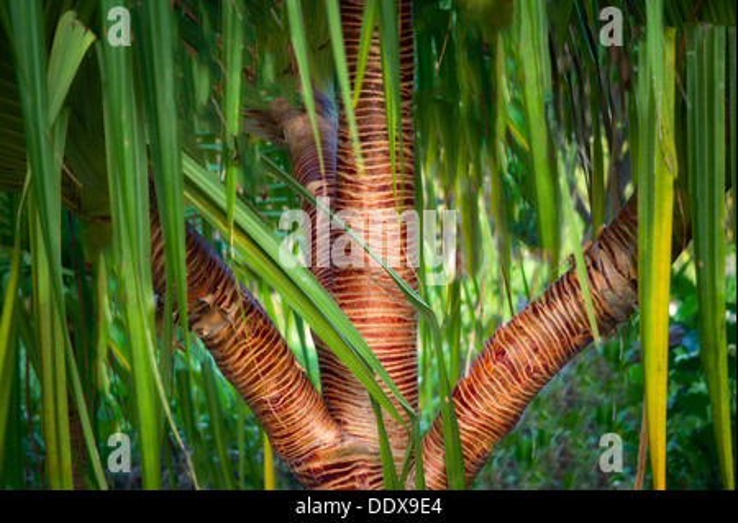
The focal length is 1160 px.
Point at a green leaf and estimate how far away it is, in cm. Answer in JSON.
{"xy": [655, 225], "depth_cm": 181.3}
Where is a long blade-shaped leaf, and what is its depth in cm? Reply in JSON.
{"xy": [710, 220], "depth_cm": 176.7}
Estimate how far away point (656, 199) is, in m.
1.830
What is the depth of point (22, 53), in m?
1.709
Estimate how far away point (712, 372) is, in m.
1.753
